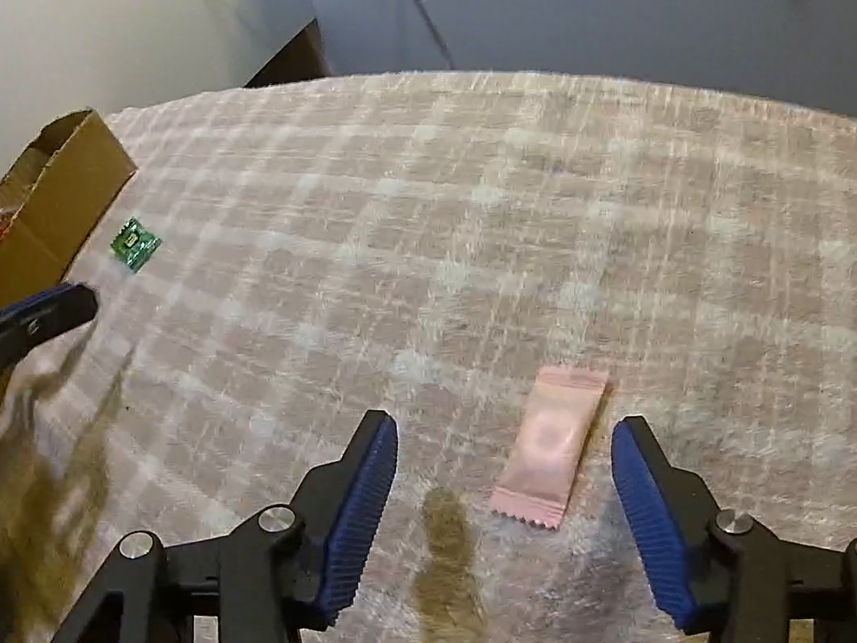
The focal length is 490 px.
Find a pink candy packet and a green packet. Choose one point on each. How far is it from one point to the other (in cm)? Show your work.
Pink candy packet: at (534, 486), depth ≈ 13.3 cm
Green packet: at (132, 246), depth ≈ 23.4 cm
Difference across the image ≈ 24.3 cm
Depth difference = 23.4 - 13.3 = 10.1 cm
Straight-line distance = √(difference across the image² + depth difference²) = √(24.3² + 10.1²) = 26.3 cm
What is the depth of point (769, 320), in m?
0.146
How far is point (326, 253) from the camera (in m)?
0.201
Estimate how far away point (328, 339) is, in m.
0.177
